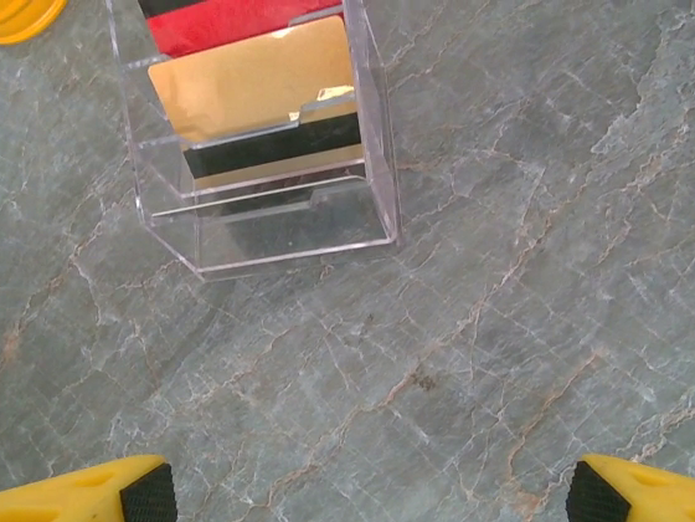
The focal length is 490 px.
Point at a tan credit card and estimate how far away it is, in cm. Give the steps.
Position in the image: (252, 83)
Opposite edges: (244, 40), (267, 126)
Apparent size = √((267 − 244)² + (126 − 40)²) = 89 px
Actual size ≈ 3.4 cm
Depth = focal length × actual size / apparent size = 490 × 3.4 / 89 = 18.7 cm
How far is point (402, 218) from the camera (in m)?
0.224
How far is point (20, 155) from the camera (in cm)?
28.8
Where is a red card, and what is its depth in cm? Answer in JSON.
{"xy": [185, 25], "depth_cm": 19.8}
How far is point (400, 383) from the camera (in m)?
0.217
